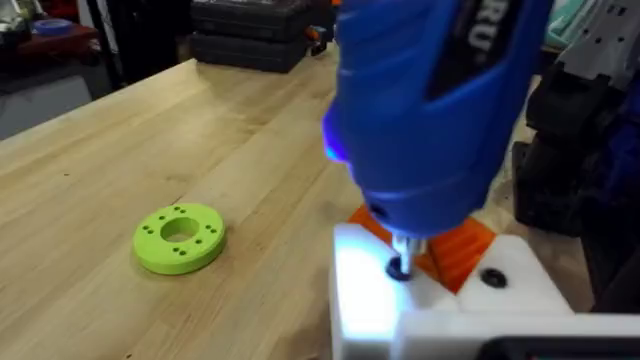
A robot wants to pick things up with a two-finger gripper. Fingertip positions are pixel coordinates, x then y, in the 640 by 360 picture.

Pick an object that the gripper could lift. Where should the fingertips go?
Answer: [[179, 241], [238, 252]]

